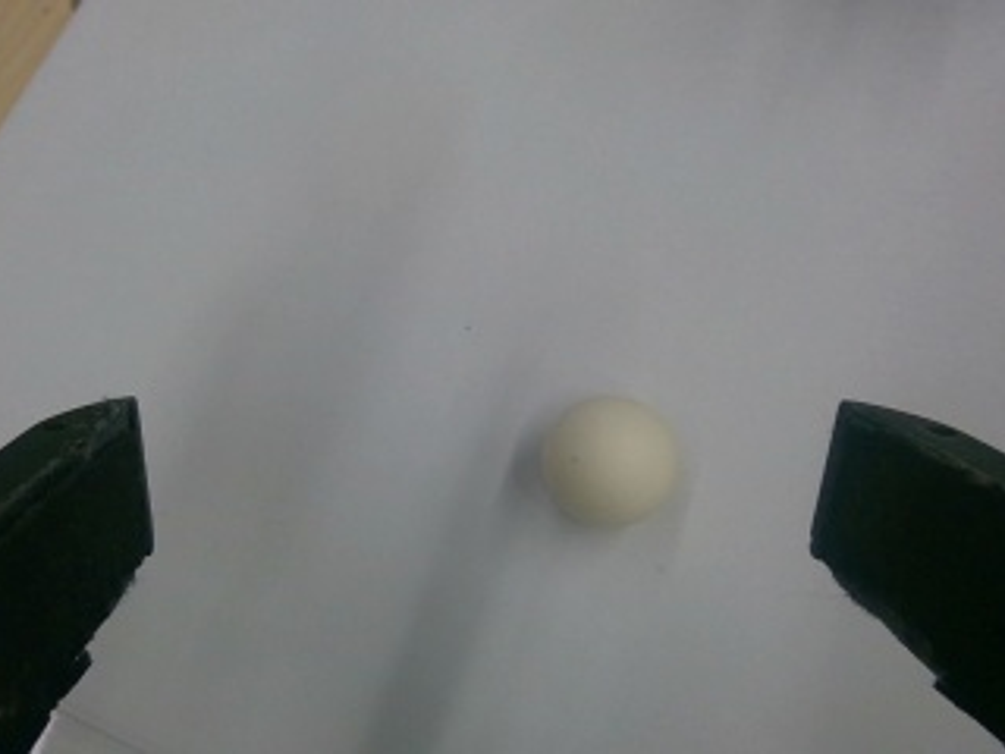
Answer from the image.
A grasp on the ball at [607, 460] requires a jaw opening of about 4.1 centimetres.
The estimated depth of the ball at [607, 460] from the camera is 19.6 centimetres.
